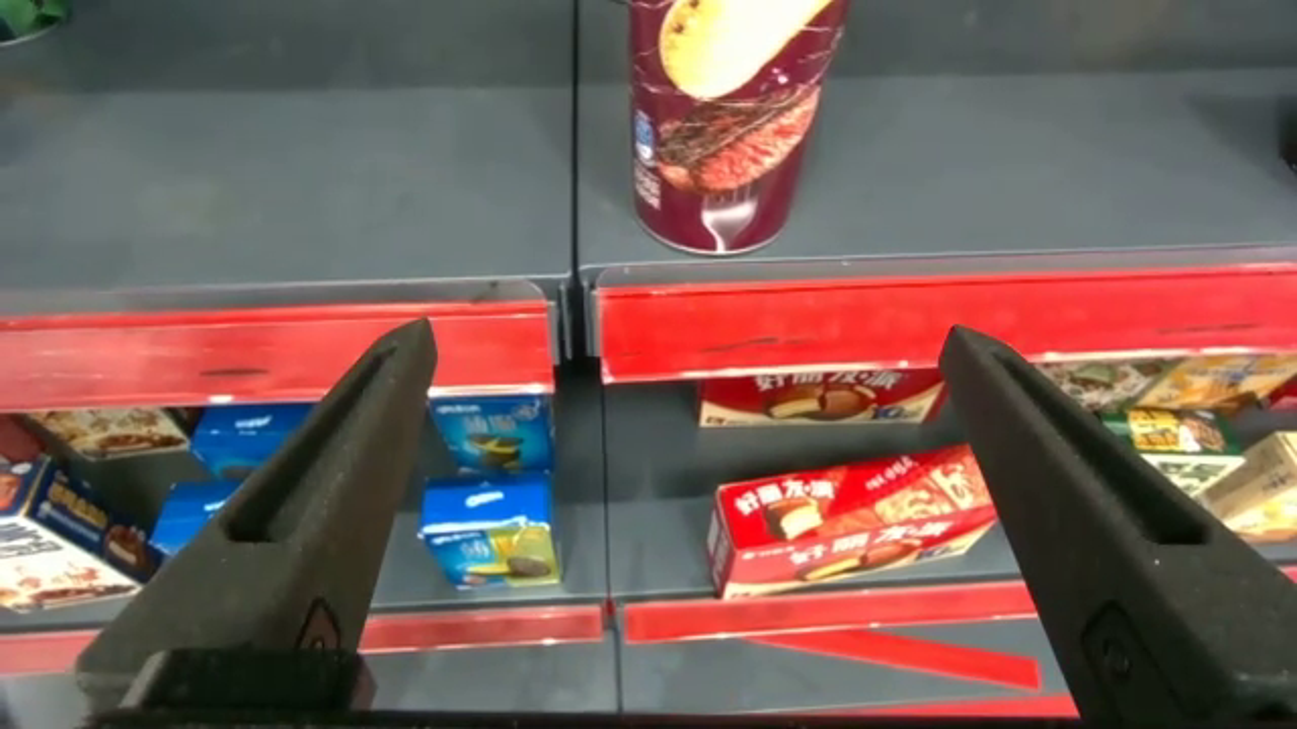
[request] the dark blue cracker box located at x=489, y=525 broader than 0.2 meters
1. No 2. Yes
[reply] 1
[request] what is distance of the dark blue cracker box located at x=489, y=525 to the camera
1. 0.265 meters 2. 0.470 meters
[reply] 2
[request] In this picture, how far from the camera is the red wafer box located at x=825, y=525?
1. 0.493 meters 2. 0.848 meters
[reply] 1
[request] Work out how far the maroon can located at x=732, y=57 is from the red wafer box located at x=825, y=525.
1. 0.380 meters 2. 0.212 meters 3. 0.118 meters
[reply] 1
